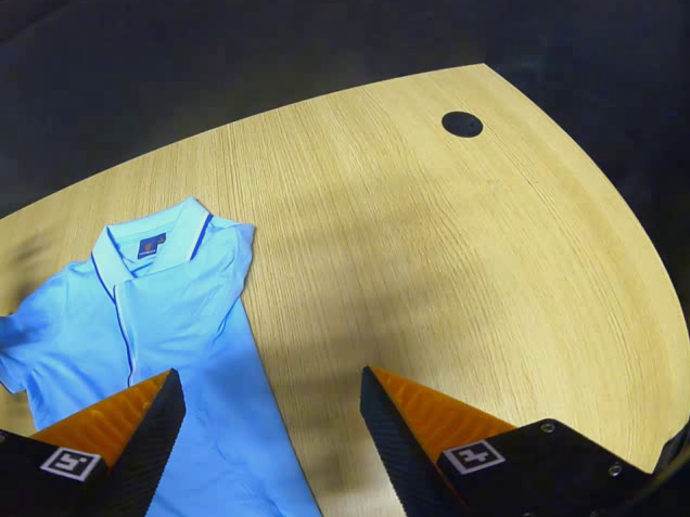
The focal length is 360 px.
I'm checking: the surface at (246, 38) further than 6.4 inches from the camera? Yes.
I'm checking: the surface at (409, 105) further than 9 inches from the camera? Yes.
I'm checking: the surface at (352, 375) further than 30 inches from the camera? No.
